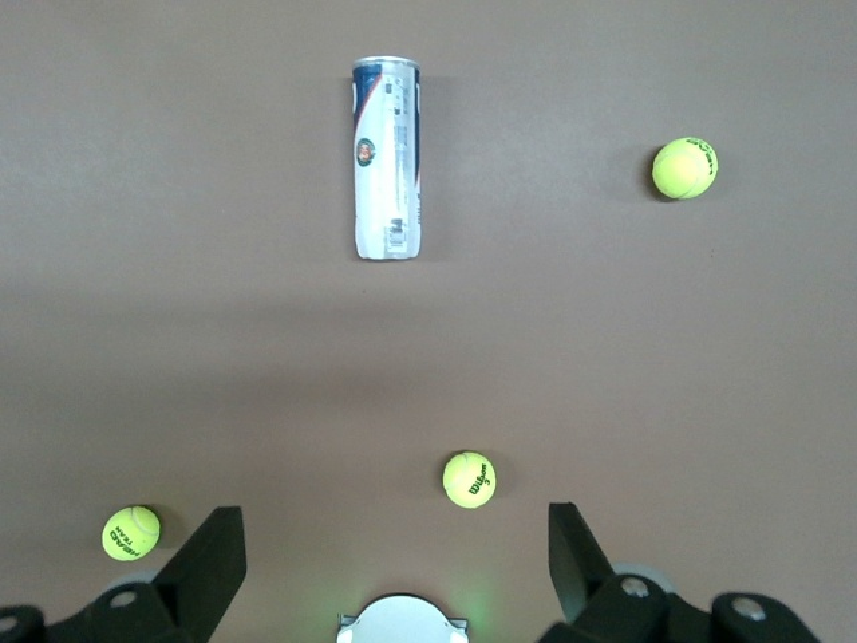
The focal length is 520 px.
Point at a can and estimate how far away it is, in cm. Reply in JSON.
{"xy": [388, 210], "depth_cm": 56.3}
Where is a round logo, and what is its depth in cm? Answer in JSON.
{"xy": [364, 153], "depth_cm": 55.8}
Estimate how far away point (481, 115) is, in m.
0.606
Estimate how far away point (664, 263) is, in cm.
63.4
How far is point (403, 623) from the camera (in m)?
0.700
